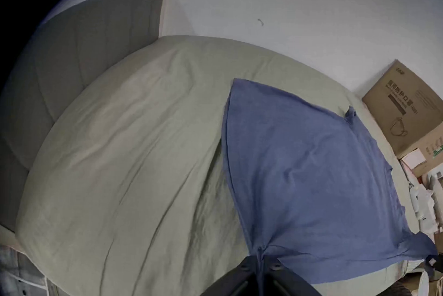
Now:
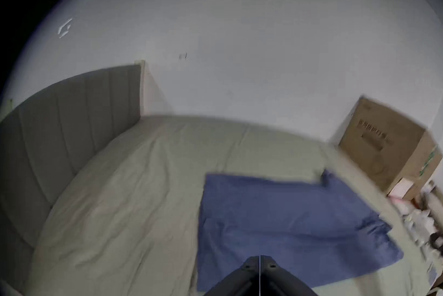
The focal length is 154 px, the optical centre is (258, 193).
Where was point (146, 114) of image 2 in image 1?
[165, 35]
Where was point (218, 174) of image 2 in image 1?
[247, 81]
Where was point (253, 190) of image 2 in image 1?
[282, 102]
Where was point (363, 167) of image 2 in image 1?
[383, 125]
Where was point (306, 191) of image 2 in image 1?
[331, 119]
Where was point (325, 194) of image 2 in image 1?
[348, 128]
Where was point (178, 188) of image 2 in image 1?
[204, 86]
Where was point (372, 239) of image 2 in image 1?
[384, 185]
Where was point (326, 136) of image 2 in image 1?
[352, 86]
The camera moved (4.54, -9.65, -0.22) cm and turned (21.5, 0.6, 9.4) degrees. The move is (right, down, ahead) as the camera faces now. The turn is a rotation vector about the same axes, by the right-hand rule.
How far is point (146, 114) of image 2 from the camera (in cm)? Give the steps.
Match in image 1: (165, 35)
Lens distortion: too large to triangulate
Depth by eye ≈ 77.8 cm
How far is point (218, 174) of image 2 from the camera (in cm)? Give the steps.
Match in image 1: (247, 81)
Lens distortion: too large to triangulate
Depth by eye ≈ 46.7 cm
